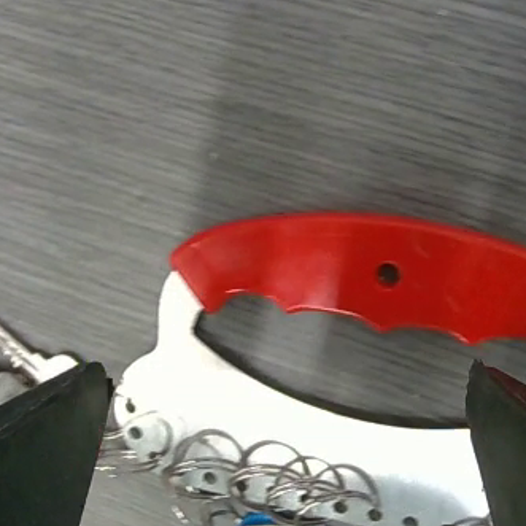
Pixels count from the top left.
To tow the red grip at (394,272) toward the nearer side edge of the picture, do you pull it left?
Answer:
no
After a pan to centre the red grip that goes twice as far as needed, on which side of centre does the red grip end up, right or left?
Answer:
left
